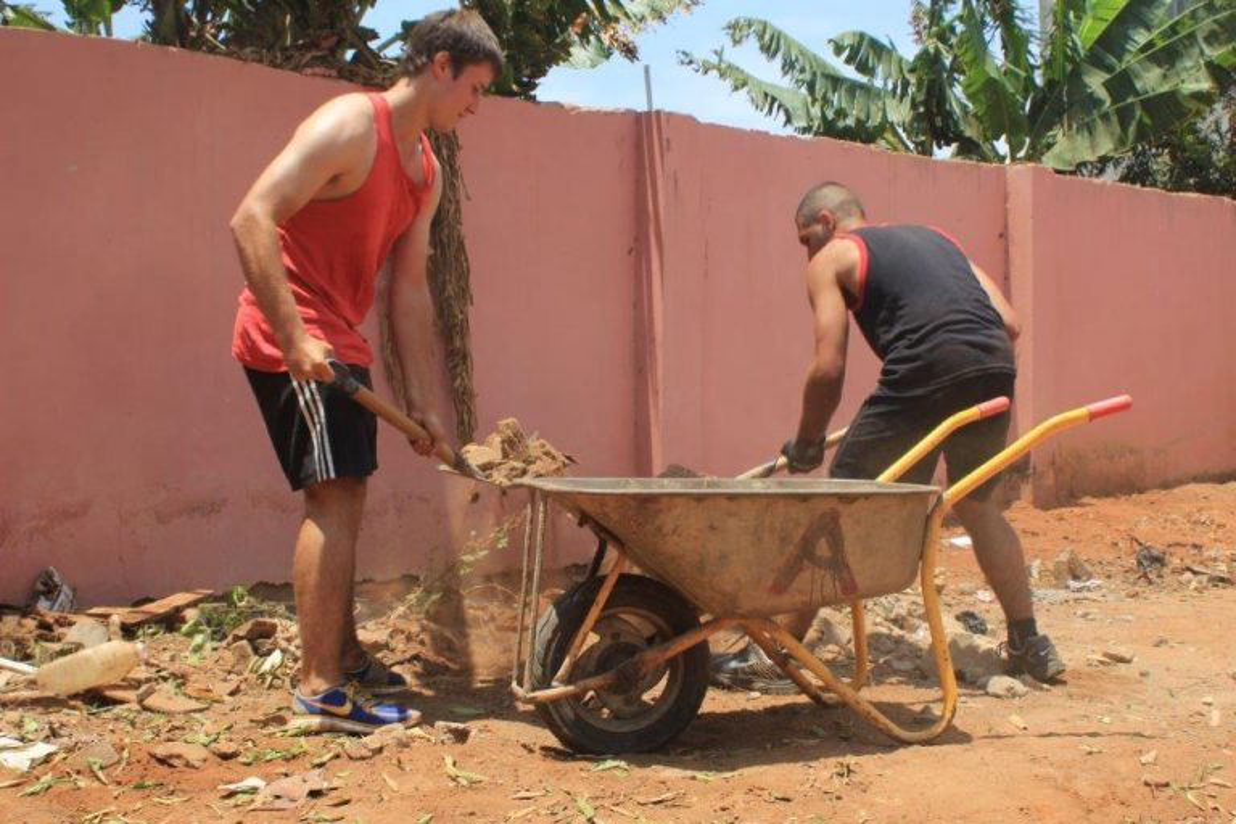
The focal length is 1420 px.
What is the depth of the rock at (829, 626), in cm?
515.6
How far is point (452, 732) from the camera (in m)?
3.72
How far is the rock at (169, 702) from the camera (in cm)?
398.6
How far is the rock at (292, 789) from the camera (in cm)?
326.2
